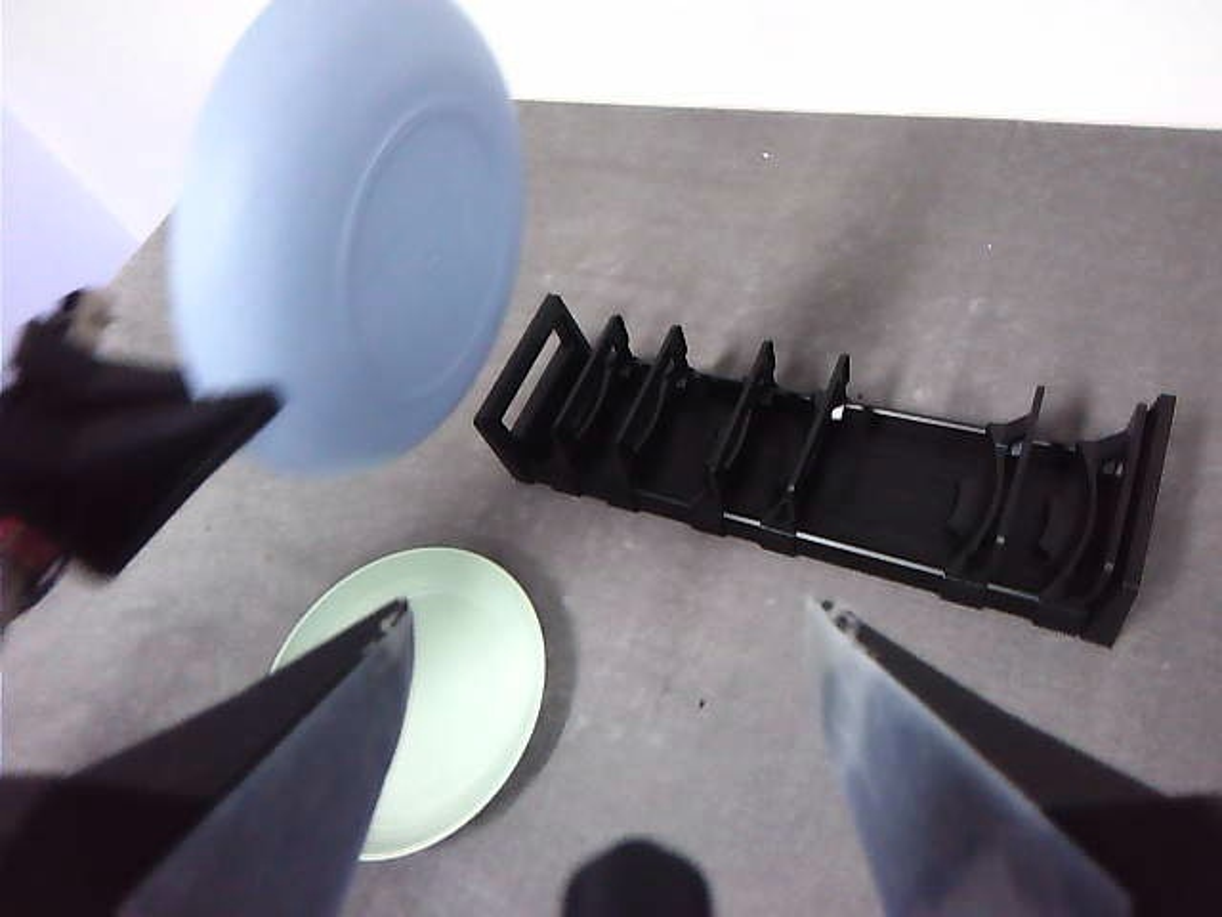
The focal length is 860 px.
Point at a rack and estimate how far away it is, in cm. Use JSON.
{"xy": [821, 469], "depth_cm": 57.5}
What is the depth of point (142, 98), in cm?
117.4
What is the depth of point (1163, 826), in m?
0.063
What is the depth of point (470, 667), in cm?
57.1
